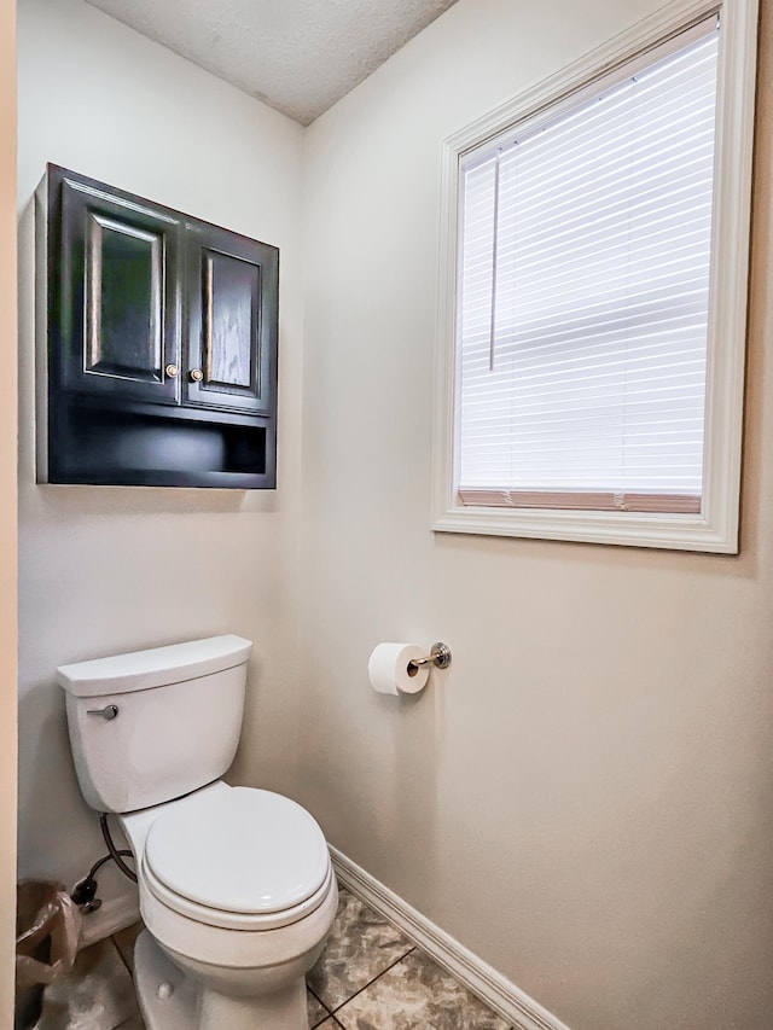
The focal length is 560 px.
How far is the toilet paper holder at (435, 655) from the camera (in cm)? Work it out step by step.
Edges: (410, 660), (451, 663)
True size ≈ 11.3 cm
Size in pixels = √((451 - 410)² + (663 - 660)²) = 41 px
Depth = focal length · true size / size in pixels = 560 · 11.3 / 41 = 154.3 cm
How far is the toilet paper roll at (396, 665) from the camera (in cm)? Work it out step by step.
Edges: (367, 669), (430, 669)
True size ≈ 17.1 cm
Size in pixels = 430 - 367 = 63 px
Depth = focal length · true size / size in pixels = 560 · 17.1 / 63 = 152.0 cm
